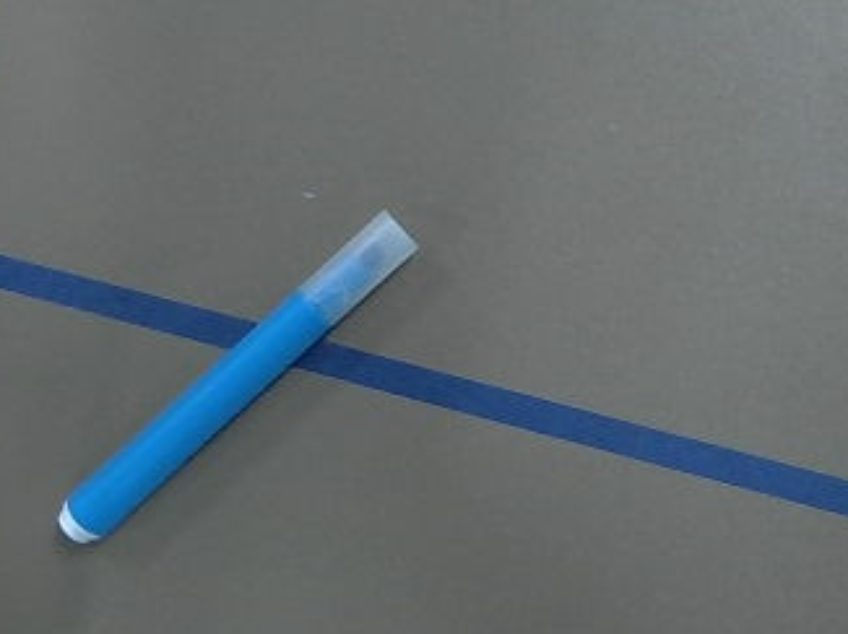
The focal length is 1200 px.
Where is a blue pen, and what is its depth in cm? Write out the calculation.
Location: (383, 248)
Edge pixels: (69, 533), (399, 228)
Size in pixels = sqrt((399 - 69)^2 + (533 - 228)^2) = 449 px
Actual size: about 13.1 cm
Distance = focal length * actual size / size in pixels = 1200 * 13.1 / 449 = 35.0 cm
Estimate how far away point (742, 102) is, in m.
0.36
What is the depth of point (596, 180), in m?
0.36
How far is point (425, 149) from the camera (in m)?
0.36
